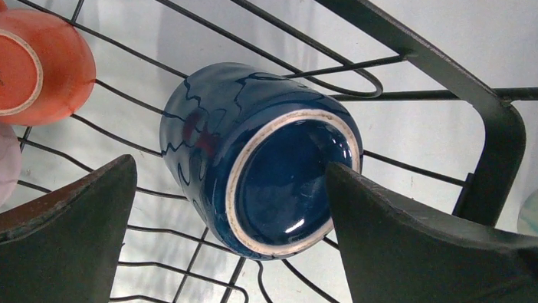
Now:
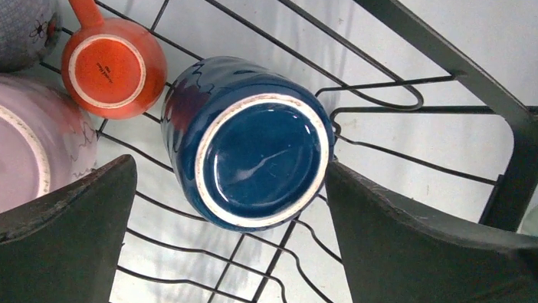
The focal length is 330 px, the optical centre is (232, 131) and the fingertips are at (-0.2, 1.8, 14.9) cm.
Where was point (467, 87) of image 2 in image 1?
[421, 69]
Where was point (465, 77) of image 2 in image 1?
[415, 57]
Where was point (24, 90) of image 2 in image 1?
out of view
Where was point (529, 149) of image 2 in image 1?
[502, 142]
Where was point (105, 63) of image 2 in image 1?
out of view
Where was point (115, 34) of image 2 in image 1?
[1, 27]
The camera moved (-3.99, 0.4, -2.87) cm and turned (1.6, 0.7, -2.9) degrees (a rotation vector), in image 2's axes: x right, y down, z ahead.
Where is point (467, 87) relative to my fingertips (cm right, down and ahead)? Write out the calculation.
In image 1: (421, 69)
Lens distortion: small
Without the rotation = (421, 69) rotated by (-1.6, -0.7, 2.9) degrees = (417, 88)
Disparity in x = 417 - 467 = -50 px
Pixels from centre = 417 - 232 = 185 px
Depth = (focal length · move right - pixels from centre · move ahead) / disparity = (330 · (-3.99) - 185 · (-2.87)) / (-50) = (-1316.7 - (-530.95)) / (-50) = -785.75 / (-50) = 15.7 cm
Right of the camera = (x - centre x) · depth / focal length = (467 - 232) · 15.7 / 330 = 11.2 cm
Down from the camera = (y - centre y) · depth / focal length = (87 - 131) · 15.7 / 330 = -2.1 cm
Offset = (right, down, depth) - fingertips = (11.2, -2.1, 15.7) - (-0.2, 1.8, 14.9) = (11.4, -3.9, 0.8) cm
Between the fingers? no
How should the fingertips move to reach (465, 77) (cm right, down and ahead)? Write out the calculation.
In image 1: (415, 57)
Lens distortion: small
Without the rotation = (415, 57) rotated by (-1.6, -0.7, 2.9) degrees = (412, 76)
Disparity in x = 412 - 465 = -53 px
Pixels from centre = 412 - 232 = 180 px
Depth = (focal length · move right - pixels from centre · move ahead) / disparity = (330 · (-3.99) - 180 · (-2.87)) / (-53) = (-1316.7 - (-516.6)) / (-53) = -800.1 / (-53) = 15.1 cm
Right of the camera ≈ 10.8 cm
Down from the camera ≈ -2.5 cm
Offset = (right, down, depth) - fingertips = (10.8, -2.5, 15.1) - (-0.2, 1.8, 14.9) = (11.0, -4.3, 0.2) cm
Between the fingers? no
